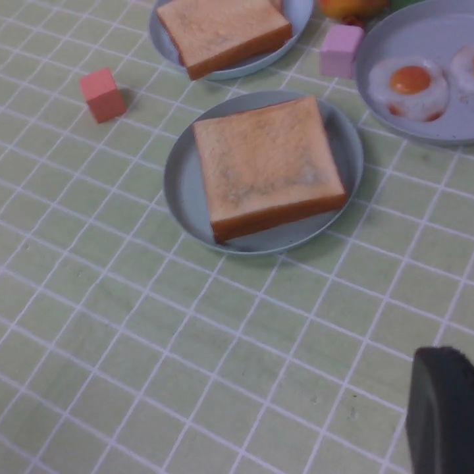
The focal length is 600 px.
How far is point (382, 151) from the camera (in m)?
0.566
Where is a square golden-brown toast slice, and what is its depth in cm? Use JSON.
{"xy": [271, 180], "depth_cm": 51.8}
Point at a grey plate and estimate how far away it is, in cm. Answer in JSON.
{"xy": [438, 25], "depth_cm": 62.7}
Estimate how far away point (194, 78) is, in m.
0.632
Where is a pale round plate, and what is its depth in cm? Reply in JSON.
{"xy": [254, 64], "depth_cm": 63.1}
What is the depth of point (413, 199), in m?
0.534
